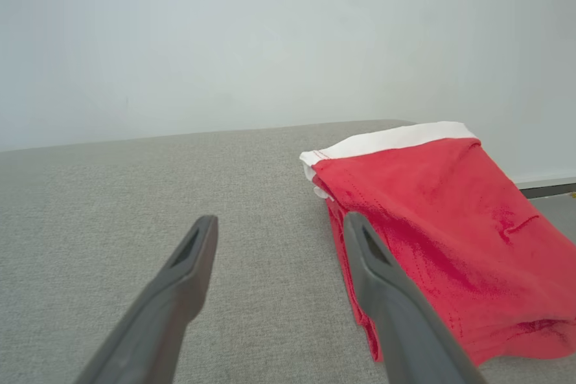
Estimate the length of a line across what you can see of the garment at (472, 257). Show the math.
Real size: about 17.3 cm
Edge pixels: (427, 124), (506, 354)
Size in pixels = sqrt((506 - 427)^2 + (354 - 124)^2) = 243 px
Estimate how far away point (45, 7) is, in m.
0.465
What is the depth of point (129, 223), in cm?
28.1
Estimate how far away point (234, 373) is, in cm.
19.1
